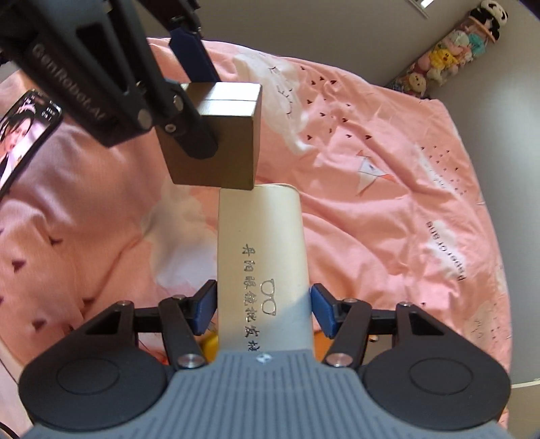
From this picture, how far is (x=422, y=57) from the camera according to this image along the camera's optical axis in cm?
127.9

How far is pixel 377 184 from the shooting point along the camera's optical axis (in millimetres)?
464

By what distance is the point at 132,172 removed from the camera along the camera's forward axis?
0.746 ft

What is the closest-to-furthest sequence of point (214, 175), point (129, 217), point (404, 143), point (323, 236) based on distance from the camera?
point (214, 175)
point (129, 217)
point (323, 236)
point (404, 143)

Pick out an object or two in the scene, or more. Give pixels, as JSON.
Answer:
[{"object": "phone", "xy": [24, 134]}]

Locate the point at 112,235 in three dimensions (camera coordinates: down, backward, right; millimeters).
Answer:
(7, -220, -153)

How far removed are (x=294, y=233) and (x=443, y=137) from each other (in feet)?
3.052

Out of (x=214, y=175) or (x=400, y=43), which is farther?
(x=400, y=43)

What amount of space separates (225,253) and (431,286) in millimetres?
529

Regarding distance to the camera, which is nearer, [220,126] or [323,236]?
[220,126]

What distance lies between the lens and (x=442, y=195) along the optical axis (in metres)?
0.536

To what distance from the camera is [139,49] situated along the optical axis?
0.063 meters

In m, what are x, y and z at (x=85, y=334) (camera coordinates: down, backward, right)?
(0.032, -0.058, -0.055)

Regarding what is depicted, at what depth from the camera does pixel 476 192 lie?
73.1 centimetres

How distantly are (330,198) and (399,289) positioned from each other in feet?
0.669

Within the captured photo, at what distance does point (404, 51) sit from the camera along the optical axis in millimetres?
1279

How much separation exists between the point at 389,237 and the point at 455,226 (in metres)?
0.267

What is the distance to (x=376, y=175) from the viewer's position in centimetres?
46.6
